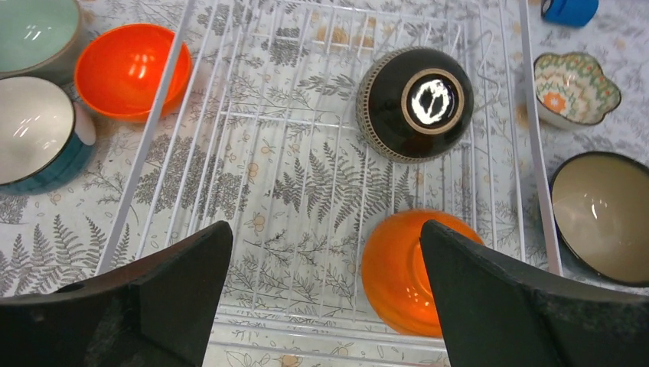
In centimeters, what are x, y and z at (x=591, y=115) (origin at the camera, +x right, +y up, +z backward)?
(30.3, 8.2, -37.7)

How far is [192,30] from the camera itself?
0.418m

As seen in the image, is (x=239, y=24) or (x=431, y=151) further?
(x=239, y=24)

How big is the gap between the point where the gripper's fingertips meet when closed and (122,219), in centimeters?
15.8

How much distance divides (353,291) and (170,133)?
0.263 meters

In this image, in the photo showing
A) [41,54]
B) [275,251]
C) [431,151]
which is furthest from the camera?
[41,54]

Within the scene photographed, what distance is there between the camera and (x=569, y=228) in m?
0.342

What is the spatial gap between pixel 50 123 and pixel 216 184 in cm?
18.5

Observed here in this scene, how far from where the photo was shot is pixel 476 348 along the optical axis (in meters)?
0.094

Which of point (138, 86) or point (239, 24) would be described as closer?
point (138, 86)

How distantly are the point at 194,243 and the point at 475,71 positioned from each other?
1.364 ft

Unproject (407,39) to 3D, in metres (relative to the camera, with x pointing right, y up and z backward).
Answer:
(0.104, 0.192, -0.428)

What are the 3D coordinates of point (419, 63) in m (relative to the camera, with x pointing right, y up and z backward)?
(0.077, 0.104, -0.277)

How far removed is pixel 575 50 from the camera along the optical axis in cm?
43.4

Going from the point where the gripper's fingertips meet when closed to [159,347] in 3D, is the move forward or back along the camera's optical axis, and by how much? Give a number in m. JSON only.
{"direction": "back", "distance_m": 0.063}

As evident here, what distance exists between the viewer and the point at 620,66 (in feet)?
1.403

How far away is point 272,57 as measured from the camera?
0.409 m

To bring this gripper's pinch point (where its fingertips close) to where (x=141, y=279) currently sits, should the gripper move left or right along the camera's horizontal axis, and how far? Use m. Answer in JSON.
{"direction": "left", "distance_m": 0.046}

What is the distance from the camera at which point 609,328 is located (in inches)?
1.97

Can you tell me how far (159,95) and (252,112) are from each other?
5.36 inches

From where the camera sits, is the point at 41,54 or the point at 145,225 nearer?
the point at 145,225

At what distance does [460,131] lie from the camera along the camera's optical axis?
29.0 cm

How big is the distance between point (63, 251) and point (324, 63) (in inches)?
13.62

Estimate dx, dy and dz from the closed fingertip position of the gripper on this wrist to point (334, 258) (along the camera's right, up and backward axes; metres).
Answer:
(0.008, -0.053, -0.182)

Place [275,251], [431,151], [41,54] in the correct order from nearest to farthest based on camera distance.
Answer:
[431,151]
[275,251]
[41,54]

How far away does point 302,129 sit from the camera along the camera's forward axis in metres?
0.377
